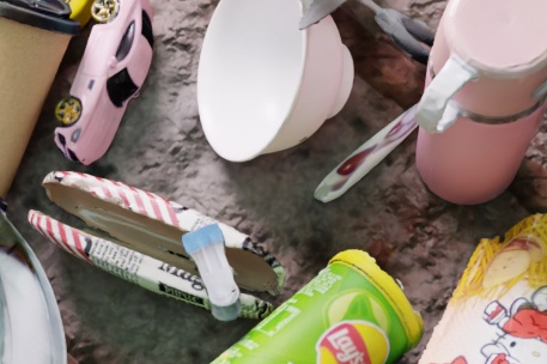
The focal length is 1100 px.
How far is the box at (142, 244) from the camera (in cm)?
67.4
